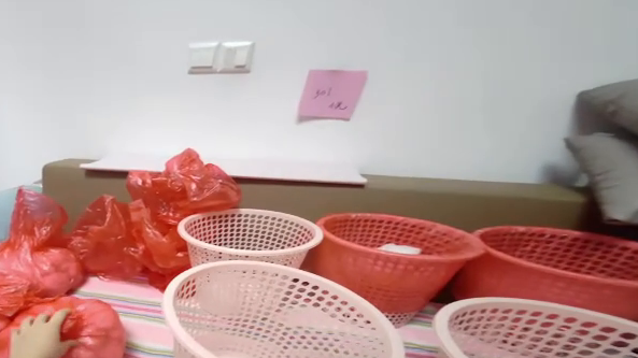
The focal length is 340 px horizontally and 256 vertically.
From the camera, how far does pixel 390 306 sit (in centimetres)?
78.0

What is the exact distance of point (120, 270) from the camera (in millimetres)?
737

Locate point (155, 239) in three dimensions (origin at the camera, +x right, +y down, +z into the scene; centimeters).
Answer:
(-28.9, 13.7, 59.7)

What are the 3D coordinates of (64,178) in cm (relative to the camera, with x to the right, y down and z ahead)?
(-73.9, -4.3, 90.4)

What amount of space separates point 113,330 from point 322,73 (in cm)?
94.9

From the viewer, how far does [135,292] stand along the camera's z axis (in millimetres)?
759

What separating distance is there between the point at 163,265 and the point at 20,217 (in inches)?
15.51

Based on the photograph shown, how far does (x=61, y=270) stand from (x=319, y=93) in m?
0.894

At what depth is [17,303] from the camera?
17.66 inches

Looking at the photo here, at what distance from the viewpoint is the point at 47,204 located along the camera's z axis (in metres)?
0.686

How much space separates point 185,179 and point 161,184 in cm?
6.2

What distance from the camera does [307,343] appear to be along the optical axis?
1.818ft

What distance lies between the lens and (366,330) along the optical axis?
495 millimetres

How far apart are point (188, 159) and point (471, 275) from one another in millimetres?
655

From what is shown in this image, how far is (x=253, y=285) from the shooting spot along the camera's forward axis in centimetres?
56.3

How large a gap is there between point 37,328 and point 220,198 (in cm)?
53.7

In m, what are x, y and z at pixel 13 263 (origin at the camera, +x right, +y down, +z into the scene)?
(-0.653, 0.224, 0.569)

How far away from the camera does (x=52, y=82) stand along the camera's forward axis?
3.471ft
